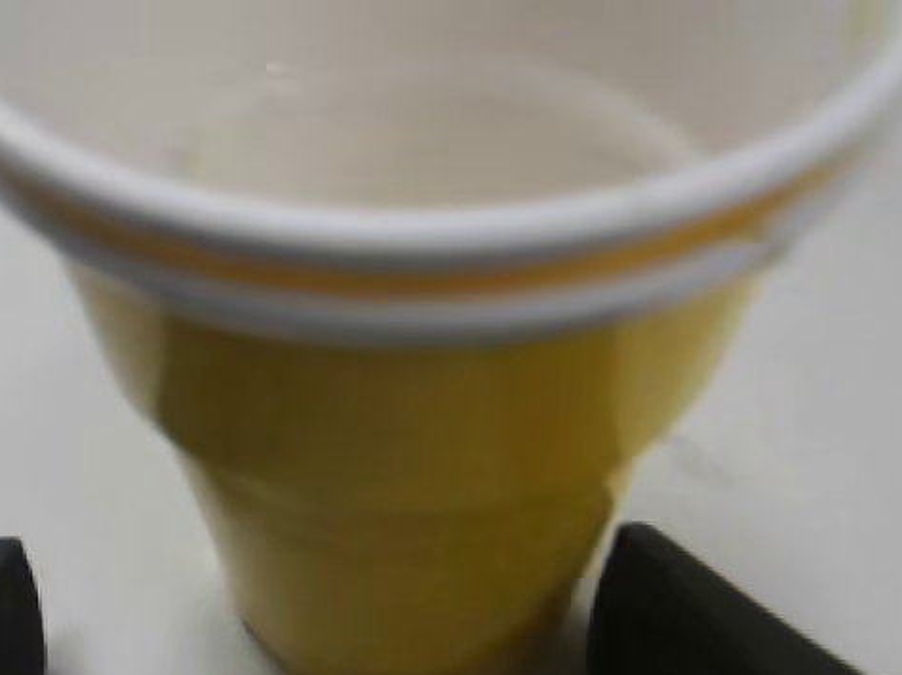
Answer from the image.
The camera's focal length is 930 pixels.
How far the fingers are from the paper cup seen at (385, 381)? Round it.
0.07 metres from the fingertips.
